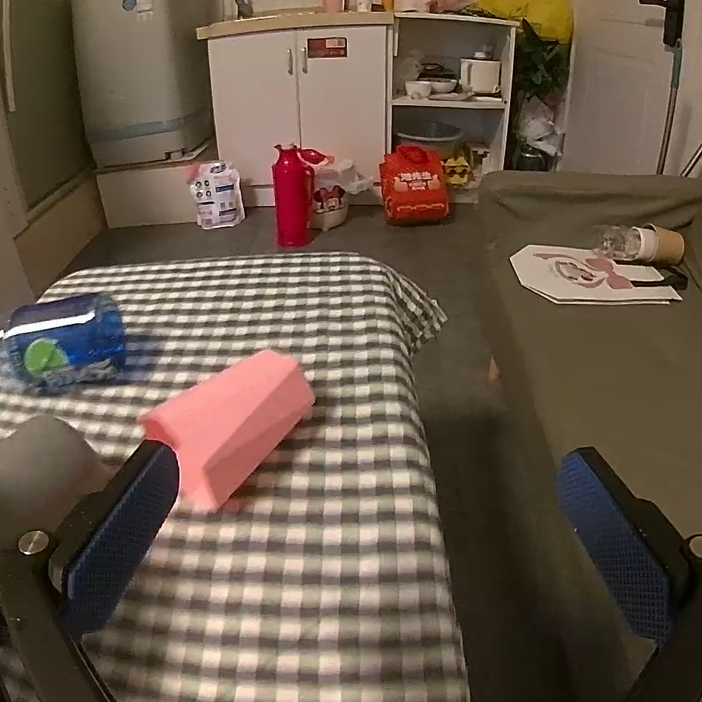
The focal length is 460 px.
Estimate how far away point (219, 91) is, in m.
1.58
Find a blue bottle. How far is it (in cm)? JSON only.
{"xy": [64, 342], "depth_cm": 28.8}
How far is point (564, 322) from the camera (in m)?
0.72
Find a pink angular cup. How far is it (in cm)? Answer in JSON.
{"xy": [221, 426], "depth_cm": 22.9}
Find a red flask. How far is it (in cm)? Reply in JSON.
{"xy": [290, 172], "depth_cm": 141.5}
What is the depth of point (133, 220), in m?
1.76
